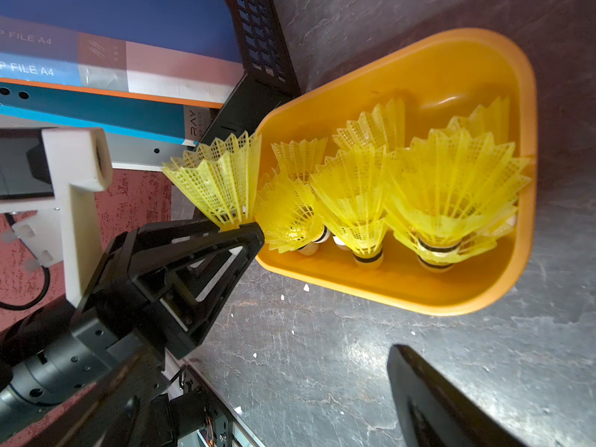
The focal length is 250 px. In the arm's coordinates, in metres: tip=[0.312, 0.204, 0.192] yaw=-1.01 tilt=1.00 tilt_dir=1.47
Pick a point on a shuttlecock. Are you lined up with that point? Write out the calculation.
Shuttlecock: at (213, 174)
Where the gripper would land, going straight down: (405, 311)
Offset right in the image ~ -0.062 m
Offset up in the image ~ 0.079 m
Image right, in the arm's axes = (cos(yaw), sin(yaw)) = (cos(-1.01), sin(-1.01)) = (0.532, -0.847)
Image up, in the arm's axes = (-sin(yaw), cos(yaw)) = (0.847, 0.532)
Move = offset right * image right + offset up * image up = -0.062 * (0.532, -0.847) + 0.079 * (0.847, 0.532) = (0.034, 0.095) m
Goal = tip + move = (0.312, 0.204) + (0.034, 0.095) = (0.346, 0.299) m
Length of the move = sqrt(0.034**2 + 0.095**2) = 0.101 m
Lined up (within 0.02 m)? 0.101 >= 0.02, so no
